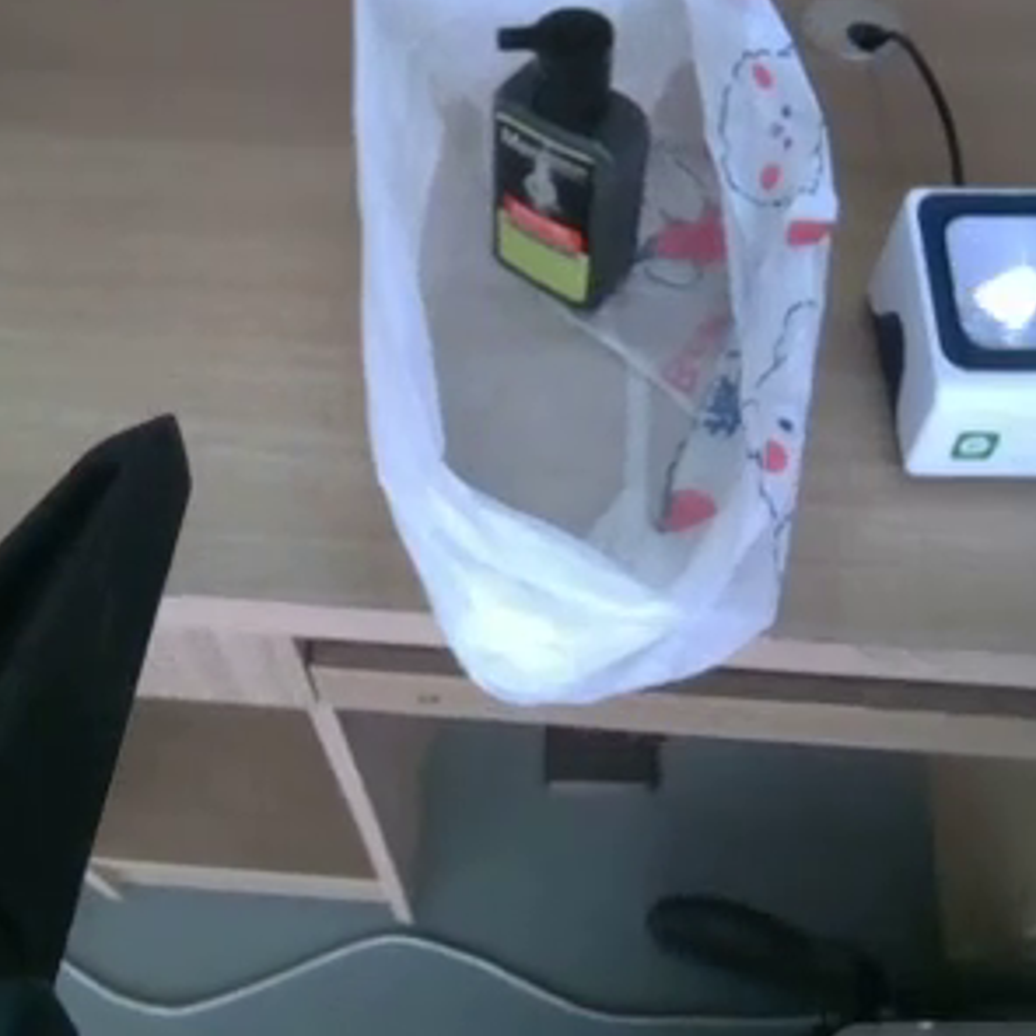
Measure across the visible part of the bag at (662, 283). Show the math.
True size ≈ 17.0 cm
Endpoints: (364, 294), (823, 278)
Apparent size = sqrt((823 - 364)^2 + (294 - 278)^2) = 459 px
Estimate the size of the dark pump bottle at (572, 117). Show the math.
True size ≈ 12.5 cm
Endpoints: (572, 8), (572, 302)
Apparent size = 302 - 8 = 294 px
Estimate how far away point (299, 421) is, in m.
0.48
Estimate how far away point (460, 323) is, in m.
0.51
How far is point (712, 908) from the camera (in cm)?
101.2
